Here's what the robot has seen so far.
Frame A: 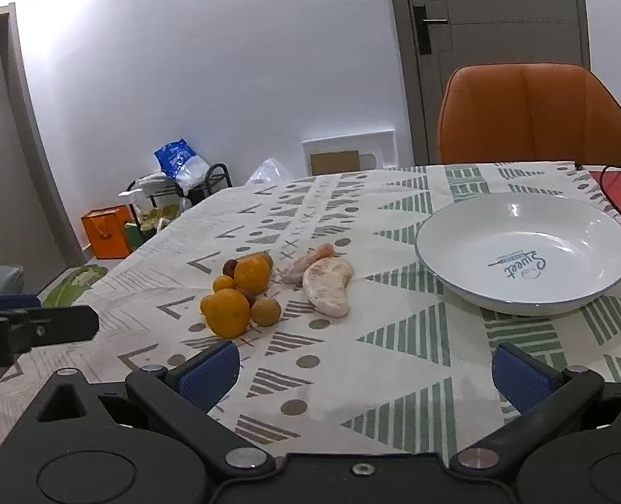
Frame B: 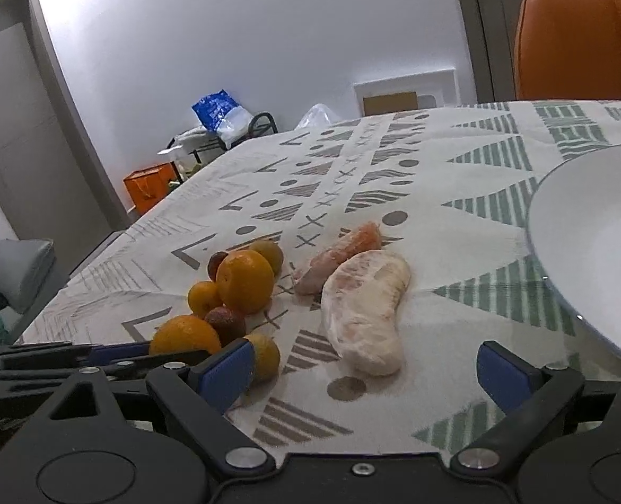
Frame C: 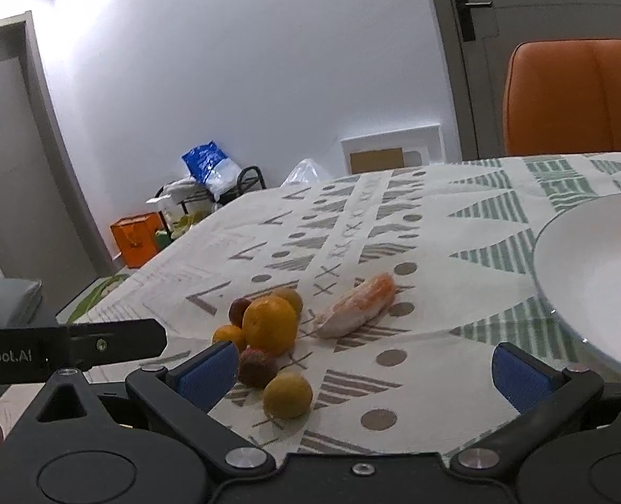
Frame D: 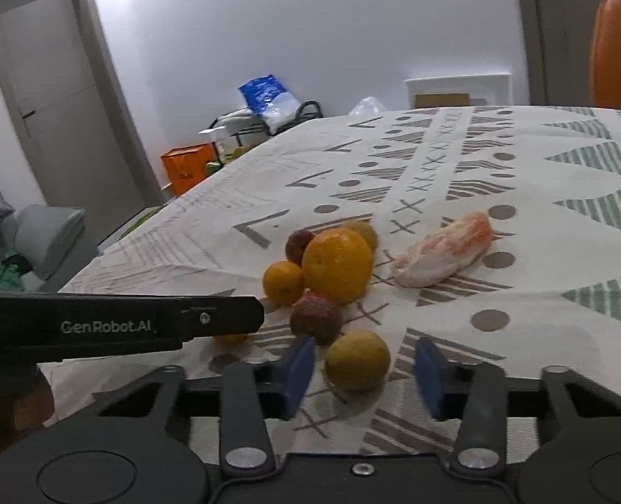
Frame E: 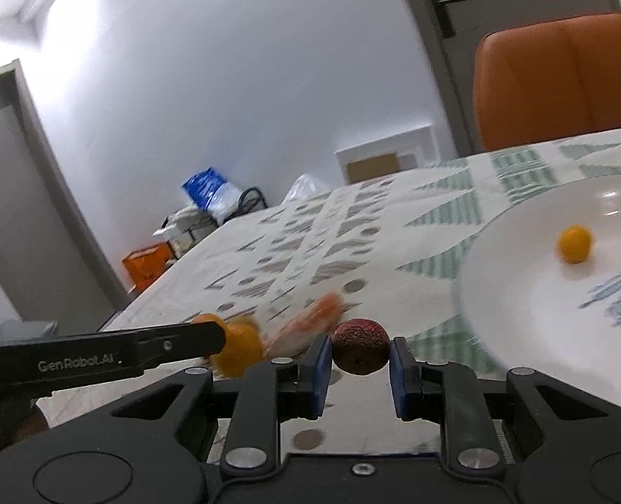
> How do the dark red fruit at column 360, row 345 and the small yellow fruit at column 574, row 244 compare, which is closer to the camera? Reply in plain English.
The dark red fruit, I think.
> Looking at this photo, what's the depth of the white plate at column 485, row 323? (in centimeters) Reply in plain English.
Somewhere near 17.3 centimetres.
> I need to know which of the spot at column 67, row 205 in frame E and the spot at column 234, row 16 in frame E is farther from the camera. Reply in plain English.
I think the spot at column 67, row 205 in frame E.
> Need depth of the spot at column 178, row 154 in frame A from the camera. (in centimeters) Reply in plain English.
Roughly 203.5 centimetres.
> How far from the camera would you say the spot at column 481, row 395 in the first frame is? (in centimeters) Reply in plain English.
Approximately 23.0 centimetres.
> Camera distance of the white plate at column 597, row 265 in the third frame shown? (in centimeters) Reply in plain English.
Around 21.5 centimetres.
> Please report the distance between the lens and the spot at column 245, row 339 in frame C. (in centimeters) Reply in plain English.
Somewhere near 26.3 centimetres.
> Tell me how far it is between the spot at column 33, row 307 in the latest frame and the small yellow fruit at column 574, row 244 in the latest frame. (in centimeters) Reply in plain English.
Straight line: 281.5 centimetres.
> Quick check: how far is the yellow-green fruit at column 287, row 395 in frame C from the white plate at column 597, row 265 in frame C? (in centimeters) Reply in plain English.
Around 21.5 centimetres, point to point.
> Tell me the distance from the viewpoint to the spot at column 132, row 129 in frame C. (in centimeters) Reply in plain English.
Roughly 219.8 centimetres.
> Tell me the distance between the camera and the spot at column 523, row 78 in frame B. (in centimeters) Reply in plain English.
The camera is 51.5 centimetres from the spot at column 523, row 78 in frame B.
